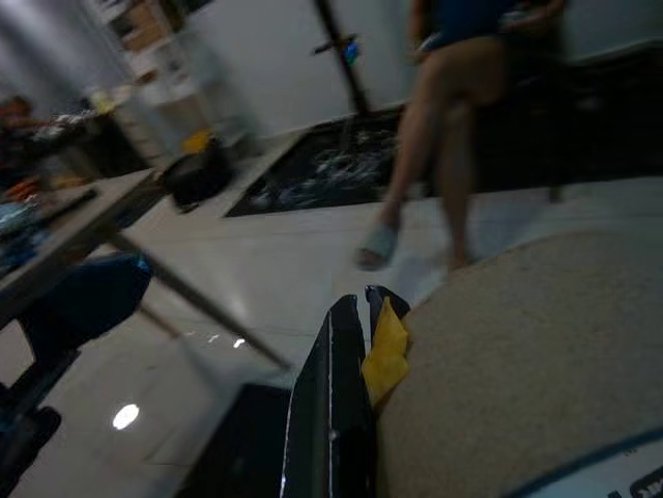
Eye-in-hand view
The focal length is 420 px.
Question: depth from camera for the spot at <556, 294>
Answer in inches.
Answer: 2.4 in.

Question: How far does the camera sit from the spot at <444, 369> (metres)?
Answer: 0.062 m.

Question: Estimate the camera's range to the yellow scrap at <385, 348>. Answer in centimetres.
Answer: 7.2 cm.

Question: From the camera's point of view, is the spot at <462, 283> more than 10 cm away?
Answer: No.

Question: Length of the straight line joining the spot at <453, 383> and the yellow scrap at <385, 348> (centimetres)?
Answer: 1.5 cm.

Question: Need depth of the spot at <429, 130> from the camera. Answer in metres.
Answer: 1.037 m.

